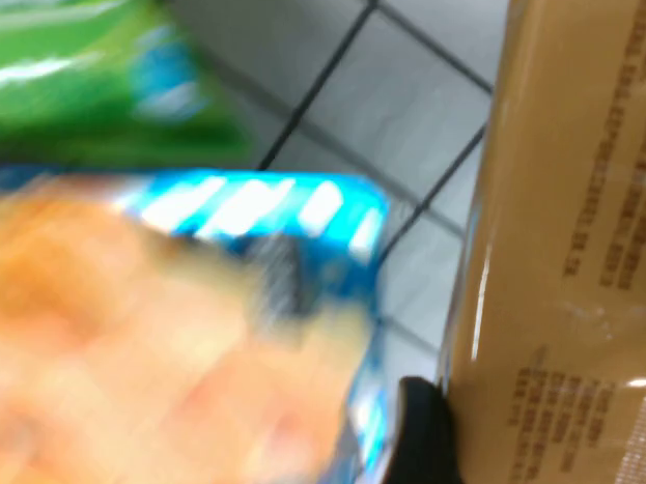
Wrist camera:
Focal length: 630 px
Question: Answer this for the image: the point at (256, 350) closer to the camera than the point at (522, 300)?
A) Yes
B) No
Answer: B

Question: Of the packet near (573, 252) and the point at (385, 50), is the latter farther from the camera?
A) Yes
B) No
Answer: A

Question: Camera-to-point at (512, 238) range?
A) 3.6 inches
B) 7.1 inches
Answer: A

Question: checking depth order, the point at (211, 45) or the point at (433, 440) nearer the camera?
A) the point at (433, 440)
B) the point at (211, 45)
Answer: A

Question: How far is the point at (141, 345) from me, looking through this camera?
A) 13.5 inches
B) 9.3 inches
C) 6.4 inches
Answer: C

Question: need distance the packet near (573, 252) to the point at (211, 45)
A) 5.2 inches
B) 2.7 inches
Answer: A

